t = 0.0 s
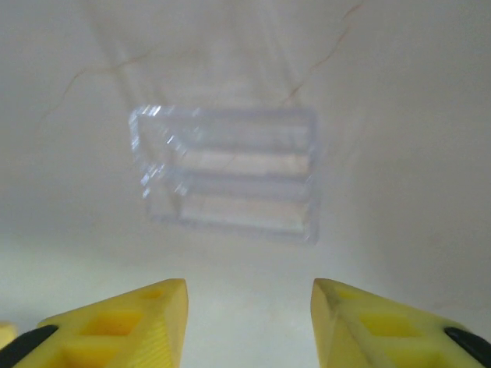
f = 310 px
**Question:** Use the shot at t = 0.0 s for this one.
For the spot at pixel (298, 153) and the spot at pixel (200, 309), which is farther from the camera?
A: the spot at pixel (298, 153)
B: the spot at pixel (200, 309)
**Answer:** B

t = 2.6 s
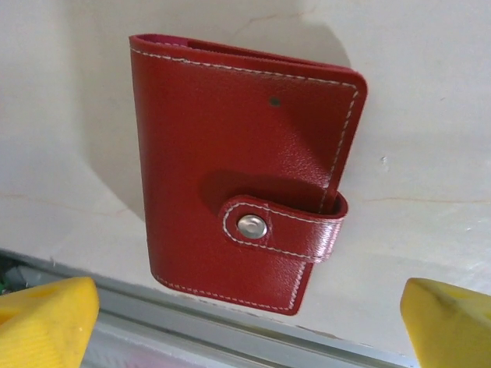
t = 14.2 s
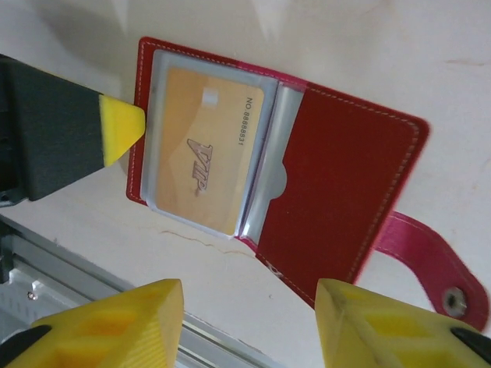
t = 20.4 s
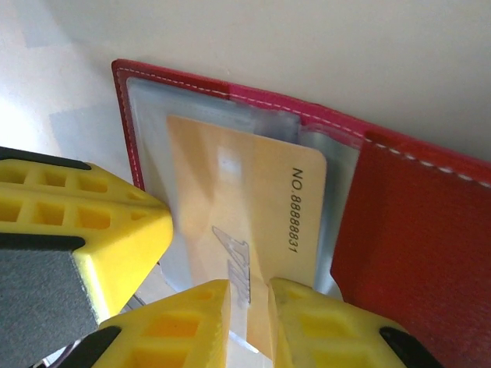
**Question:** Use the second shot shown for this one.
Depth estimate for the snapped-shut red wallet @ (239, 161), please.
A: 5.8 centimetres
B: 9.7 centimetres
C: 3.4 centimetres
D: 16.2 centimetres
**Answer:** B

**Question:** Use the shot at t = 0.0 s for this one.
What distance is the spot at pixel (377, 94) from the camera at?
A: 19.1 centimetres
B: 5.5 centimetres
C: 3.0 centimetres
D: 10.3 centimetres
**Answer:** A

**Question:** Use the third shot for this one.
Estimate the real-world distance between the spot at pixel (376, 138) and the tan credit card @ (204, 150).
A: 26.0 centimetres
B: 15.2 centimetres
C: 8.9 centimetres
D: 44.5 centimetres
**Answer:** C

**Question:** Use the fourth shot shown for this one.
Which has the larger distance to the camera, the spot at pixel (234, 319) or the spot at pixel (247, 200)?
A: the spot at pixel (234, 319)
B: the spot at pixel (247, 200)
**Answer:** A

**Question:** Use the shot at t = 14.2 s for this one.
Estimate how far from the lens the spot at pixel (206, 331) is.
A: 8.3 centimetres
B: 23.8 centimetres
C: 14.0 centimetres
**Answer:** B

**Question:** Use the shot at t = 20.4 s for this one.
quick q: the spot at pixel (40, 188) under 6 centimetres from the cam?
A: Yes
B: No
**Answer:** B

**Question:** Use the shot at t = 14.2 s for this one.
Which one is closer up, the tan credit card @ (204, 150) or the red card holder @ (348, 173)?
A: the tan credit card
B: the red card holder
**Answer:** B

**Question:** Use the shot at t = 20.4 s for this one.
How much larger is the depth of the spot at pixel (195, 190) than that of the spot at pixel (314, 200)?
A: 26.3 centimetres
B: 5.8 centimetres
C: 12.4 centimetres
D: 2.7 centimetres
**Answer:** D

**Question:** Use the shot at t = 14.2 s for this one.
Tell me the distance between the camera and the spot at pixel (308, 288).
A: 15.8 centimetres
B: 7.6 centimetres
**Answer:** A

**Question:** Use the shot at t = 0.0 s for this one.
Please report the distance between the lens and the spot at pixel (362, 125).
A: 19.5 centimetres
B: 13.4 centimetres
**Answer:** A

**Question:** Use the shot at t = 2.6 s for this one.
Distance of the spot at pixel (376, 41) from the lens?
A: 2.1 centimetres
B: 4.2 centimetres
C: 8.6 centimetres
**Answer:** C

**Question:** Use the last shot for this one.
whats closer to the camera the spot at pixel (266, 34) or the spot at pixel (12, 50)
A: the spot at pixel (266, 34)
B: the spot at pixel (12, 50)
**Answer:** A

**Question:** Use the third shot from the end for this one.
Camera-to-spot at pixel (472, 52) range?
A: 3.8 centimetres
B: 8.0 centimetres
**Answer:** B

